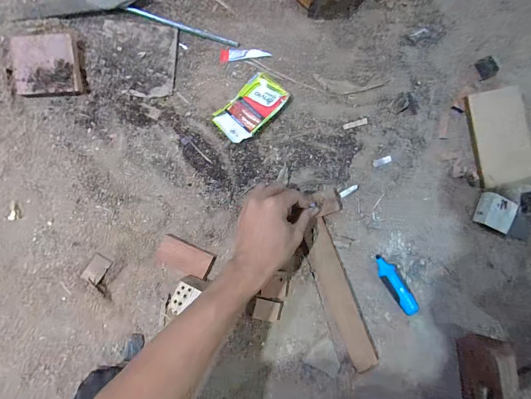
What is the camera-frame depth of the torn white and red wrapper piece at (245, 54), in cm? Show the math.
Edges: (219, 60), (271, 53)
Physical size parallel to the image plane ≈ 7.8 cm
Apparent size = √((271 - 219)² + (60 - 53)²) = 52 px
Focal length ≈ 300 px
Depth = focal length · physical size / apparent size = 300 · 7.8 / 52 = 45.0 cm
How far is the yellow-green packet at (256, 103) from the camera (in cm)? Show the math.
Edges: (224, 134), (277, 83)
Physical size parallel to the image plane ≈ 10.9 cm
Apparent size = √((277 - 224)² + (134 - 83)²) = 74 px
Depth = focal length · physical size / apparent size = 300 · 10.9 / 74 = 44.2 cm
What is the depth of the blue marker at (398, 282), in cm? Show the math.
Edges: (376, 255), (415, 314)
Physical size parallel to the image plane ≈ 10.7 cm
Apparent size = √((415 - 376)² + (314 - 255)²) = 71 px
Depth = focal length · physical size / apparent size = 300 · 10.7 / 71 = 45.2 cm
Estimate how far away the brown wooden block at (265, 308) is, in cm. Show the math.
Edges: (254, 307), (281, 313)
Physical size parallel to the image plane ≈ 4.1 cm
Apparent size = √((281 - 254)² + (313 - 307)²) = 28 px
Depth = focal length · physical size / apparent size = 300 · 4.1 / 28 = 43.9 cm
